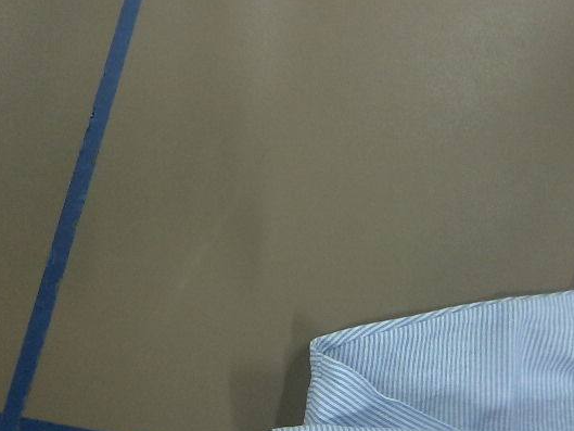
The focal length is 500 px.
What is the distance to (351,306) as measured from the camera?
10.64 inches

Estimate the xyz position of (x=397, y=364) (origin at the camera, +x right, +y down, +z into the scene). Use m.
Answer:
(0.056, 0.075, 0.260)

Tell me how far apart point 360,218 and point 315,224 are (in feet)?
0.09

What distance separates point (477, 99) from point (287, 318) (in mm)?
173

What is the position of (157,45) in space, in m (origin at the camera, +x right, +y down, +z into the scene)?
(-0.075, -0.099, 0.289)

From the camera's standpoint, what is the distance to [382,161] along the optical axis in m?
0.29

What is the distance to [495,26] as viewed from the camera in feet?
1.04

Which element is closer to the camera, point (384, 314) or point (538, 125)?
point (384, 314)

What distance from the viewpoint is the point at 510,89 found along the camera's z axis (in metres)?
0.31

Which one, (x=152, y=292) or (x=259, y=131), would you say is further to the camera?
(x=259, y=131)

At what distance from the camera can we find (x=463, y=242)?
0.933ft

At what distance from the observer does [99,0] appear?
29.1 centimetres

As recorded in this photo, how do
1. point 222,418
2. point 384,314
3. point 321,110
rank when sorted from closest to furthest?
point 222,418
point 384,314
point 321,110

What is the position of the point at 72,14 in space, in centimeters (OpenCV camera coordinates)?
(-12.5, -11.7, 28.7)

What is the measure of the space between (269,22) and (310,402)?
21.3 centimetres

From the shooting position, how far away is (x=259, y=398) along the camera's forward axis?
0.26 meters

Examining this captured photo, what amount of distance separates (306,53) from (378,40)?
4.6cm

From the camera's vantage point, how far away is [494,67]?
1.020ft

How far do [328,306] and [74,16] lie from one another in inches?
8.65

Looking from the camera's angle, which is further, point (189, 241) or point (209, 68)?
point (209, 68)

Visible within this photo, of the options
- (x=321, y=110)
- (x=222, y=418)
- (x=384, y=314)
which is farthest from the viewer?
(x=321, y=110)

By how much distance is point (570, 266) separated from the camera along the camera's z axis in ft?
0.95

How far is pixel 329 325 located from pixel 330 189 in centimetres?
7.4
